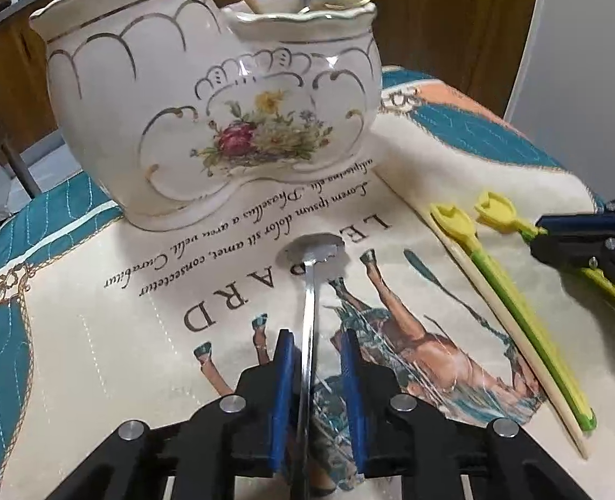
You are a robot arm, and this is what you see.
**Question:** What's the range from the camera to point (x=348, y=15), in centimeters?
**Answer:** 12 cm.

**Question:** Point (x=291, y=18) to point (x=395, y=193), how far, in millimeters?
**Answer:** 110 mm.

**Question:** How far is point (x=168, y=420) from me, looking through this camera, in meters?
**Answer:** 0.11 m.

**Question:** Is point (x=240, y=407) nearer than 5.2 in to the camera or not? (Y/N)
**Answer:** Y.

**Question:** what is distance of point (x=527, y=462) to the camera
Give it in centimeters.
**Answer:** 5 cm.

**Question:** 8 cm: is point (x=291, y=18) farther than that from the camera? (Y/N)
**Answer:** Y.

